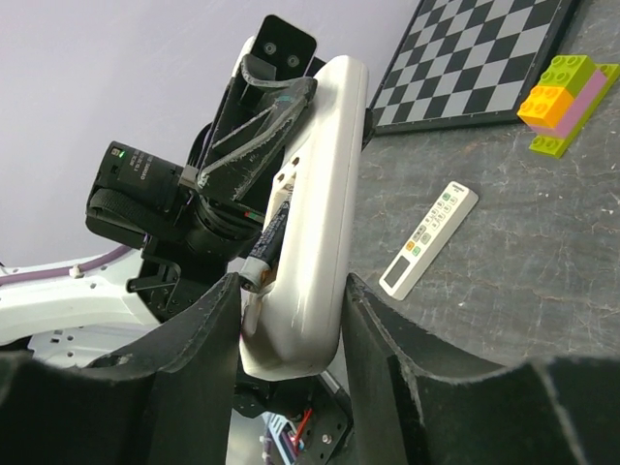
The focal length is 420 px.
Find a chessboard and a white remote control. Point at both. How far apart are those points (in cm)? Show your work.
Chessboard: pixel (479, 44), depth ≈ 53.9 cm
White remote control: pixel (456, 201), depth ≈ 46.1 cm
Gap in the image plane ≈ 21.8 cm
Depth gap = 53.9 - 46.1 = 7.8 cm
Distance = √(gap in the image plane² + depth gap²) = √(21.8² + 7.8²) = 23.2 cm
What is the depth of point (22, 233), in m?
0.657
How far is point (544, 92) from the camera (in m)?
0.382
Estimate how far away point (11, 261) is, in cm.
66.1
